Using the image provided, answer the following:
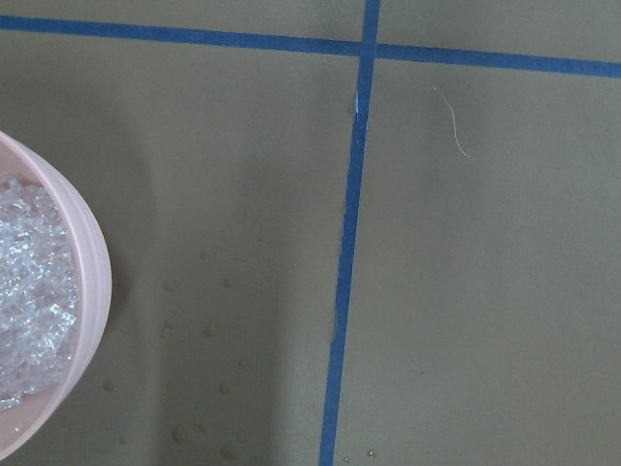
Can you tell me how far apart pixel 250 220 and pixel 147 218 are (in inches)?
2.92

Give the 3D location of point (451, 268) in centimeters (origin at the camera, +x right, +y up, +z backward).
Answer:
(9.7, -2.6, -31.1)

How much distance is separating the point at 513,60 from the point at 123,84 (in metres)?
0.272

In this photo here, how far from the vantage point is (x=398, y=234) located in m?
0.312

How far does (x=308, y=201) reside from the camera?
31.5 centimetres

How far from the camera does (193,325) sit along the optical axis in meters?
0.319

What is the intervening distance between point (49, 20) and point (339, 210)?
24.8cm

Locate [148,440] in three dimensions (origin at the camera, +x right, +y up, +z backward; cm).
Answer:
(-11.7, -15.0, -32.2)

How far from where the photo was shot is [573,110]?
305 mm

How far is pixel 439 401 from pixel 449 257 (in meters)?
0.101

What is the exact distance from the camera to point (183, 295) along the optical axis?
0.319 metres

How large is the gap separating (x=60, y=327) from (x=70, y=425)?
9.9cm

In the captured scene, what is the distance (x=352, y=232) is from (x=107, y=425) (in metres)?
0.225

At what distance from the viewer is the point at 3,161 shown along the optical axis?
0.952 feet

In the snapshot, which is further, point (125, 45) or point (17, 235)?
point (125, 45)

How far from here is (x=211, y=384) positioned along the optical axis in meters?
0.319

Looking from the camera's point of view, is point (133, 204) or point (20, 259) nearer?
point (20, 259)

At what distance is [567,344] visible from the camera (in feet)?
1.013

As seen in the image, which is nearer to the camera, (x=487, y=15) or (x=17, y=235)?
(x=17, y=235)

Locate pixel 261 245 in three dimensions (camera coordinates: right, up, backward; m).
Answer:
(-0.035, -0.010, -0.317)

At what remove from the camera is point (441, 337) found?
312 millimetres
